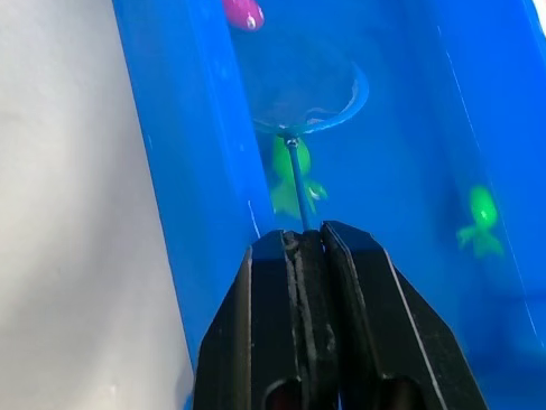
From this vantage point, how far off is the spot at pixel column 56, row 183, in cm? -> Around 15.6cm.
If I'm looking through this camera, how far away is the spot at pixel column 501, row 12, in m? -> Around 0.224m.
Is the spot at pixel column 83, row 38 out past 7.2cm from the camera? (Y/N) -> Y.
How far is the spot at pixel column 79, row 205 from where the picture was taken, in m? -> 0.157m or so.
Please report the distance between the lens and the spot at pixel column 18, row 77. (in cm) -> 16.0cm, roughly.
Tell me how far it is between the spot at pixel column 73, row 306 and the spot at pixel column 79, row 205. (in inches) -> Roughly 1.4in in a straight line.
